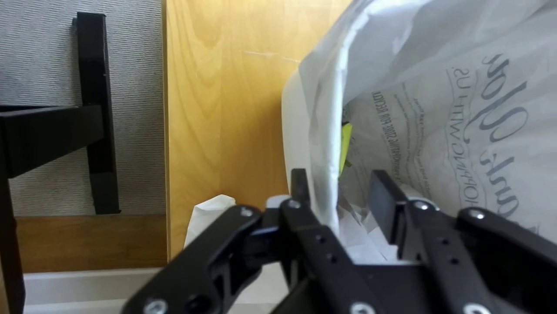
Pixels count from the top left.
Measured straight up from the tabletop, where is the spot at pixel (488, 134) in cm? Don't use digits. nineteen centimetres
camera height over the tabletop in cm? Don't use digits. forty-three centimetres
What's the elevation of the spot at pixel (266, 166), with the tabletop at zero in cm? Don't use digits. zero centimetres
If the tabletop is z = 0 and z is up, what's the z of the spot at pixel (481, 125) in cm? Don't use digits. eighteen centimetres
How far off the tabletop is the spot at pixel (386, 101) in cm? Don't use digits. six centimetres
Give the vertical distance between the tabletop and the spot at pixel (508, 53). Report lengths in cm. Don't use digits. twenty centimetres
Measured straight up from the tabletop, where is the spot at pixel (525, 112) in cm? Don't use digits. twenty-two centimetres
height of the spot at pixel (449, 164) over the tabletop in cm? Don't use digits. fifteen centimetres
